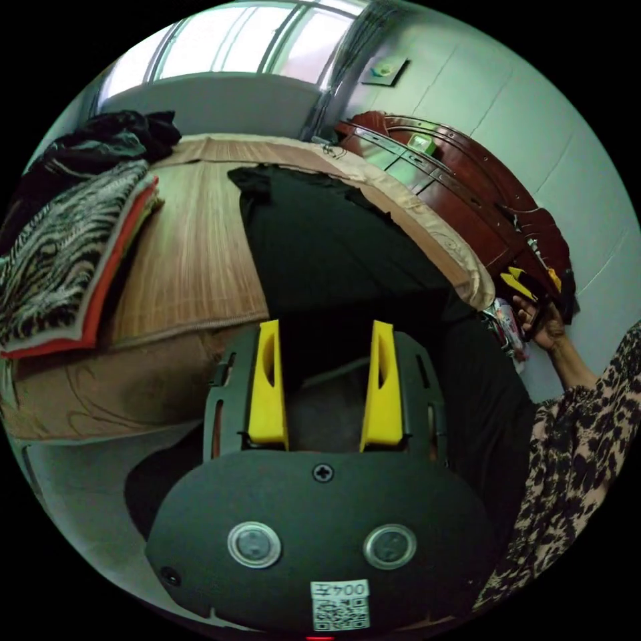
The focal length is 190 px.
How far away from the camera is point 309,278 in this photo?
330 mm

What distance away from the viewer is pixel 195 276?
10.00 inches

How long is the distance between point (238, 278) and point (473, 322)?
594 mm

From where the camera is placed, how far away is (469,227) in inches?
31.18

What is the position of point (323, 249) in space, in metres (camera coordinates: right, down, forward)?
(0.002, -0.170, 0.394)

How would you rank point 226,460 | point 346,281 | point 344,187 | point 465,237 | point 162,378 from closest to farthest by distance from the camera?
point 226,460 → point 162,378 → point 346,281 → point 344,187 → point 465,237

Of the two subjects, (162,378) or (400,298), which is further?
(400,298)

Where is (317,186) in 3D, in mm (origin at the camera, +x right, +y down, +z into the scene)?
(-21, -558, 631)

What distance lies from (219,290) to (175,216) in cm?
27.6

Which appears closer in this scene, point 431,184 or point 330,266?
point 330,266

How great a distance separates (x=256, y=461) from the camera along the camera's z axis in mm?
47

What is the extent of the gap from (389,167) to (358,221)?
1092 millimetres

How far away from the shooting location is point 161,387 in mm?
206

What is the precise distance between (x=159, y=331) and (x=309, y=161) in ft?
4.00

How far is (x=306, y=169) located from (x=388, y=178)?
0.67 meters

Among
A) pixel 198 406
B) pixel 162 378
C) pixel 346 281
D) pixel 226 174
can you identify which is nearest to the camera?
pixel 162 378

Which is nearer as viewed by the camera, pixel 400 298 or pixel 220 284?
pixel 220 284

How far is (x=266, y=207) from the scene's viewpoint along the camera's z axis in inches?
16.25

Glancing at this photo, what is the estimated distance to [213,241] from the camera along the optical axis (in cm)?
30.8

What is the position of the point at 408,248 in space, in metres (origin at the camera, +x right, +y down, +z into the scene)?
(0.282, -0.259, 0.553)

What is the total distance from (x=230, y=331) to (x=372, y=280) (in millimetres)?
298

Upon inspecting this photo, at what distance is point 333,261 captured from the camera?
0.38 m

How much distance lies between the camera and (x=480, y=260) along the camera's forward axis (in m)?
0.78
